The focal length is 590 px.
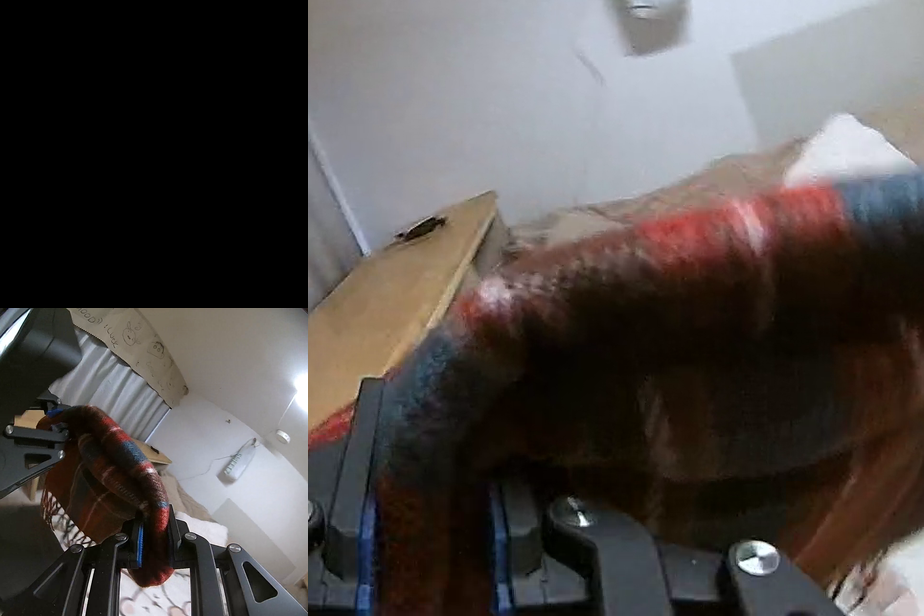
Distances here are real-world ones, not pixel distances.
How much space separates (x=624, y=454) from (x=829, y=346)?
0.037 meters

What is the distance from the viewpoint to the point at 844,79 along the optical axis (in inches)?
44.17

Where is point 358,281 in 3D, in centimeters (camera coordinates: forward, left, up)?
(92.8, 43.5, 4.2)

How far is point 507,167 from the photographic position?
1.156 m

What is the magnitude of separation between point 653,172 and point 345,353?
752 millimetres

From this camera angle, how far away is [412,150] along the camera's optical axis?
1126 millimetres

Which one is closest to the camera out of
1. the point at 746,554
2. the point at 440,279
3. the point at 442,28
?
the point at 746,554

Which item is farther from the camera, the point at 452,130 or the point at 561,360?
the point at 452,130

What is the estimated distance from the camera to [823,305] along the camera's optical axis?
0.282 feet

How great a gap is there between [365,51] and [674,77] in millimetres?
631

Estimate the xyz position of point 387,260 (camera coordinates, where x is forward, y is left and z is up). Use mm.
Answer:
(998, 410, 85)

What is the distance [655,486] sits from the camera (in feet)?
0.308

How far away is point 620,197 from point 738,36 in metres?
0.414

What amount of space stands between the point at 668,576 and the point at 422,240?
1022 mm

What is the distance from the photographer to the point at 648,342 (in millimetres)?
82

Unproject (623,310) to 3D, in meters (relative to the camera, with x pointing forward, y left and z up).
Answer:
(0.078, -0.001, 0.000)

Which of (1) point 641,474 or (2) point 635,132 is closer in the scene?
(1) point 641,474

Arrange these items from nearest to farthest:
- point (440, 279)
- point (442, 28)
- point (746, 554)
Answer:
point (746, 554)
point (440, 279)
point (442, 28)

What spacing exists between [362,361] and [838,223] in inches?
23.28

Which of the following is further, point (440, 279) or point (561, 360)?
point (440, 279)

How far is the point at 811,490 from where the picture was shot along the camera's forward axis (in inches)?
4.12

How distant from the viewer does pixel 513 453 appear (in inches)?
3.46

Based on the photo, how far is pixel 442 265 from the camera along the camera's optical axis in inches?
32.15
